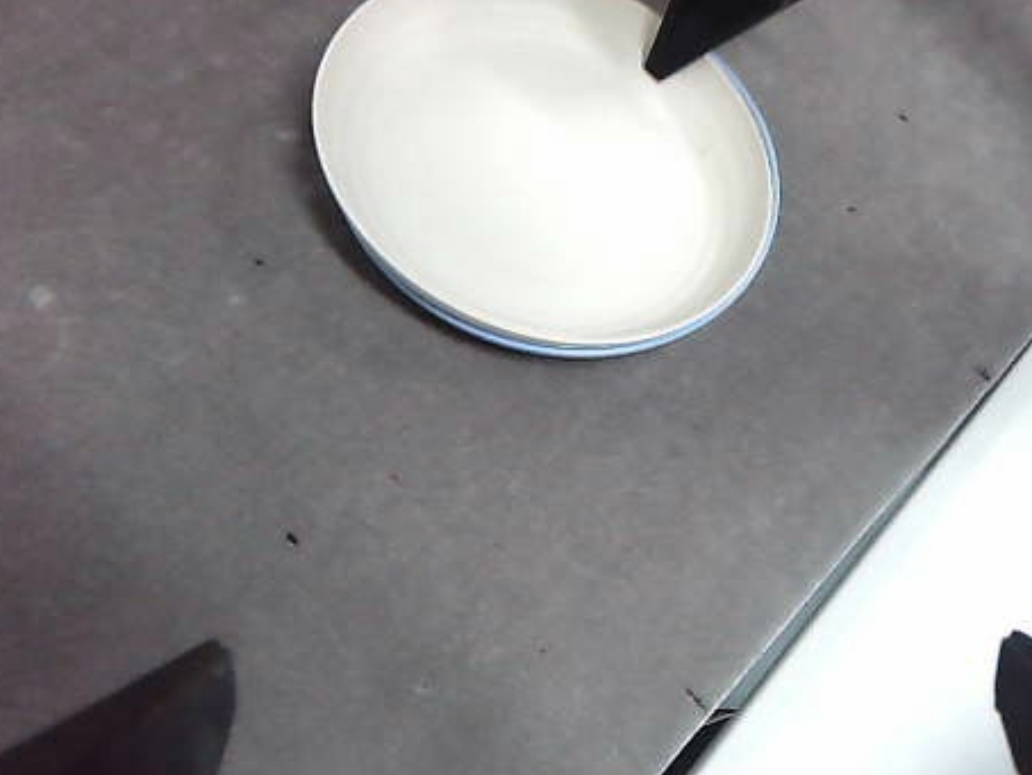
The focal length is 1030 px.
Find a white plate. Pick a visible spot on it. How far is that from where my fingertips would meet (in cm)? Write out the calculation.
Where the fingertips would meet: pixel (627, 665), depth ≈ 12.3 cm
White plate: pixel (569, 205), depth ≈ 46.9 cm
Ahead = object depth - fingertip depth = 46.9 - 12.3 = 34.6 cm
Right of the fingertips ≈ -2.4 cm
Down from the fingertips ≈ -12.6 cm
Total distance = √(ahead² + right² + down²) = √(34.6² + (-2.4)² + (-12.6)²) = 36.9 cm
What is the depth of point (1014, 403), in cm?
48.5
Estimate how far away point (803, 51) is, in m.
0.571
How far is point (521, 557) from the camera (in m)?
0.391
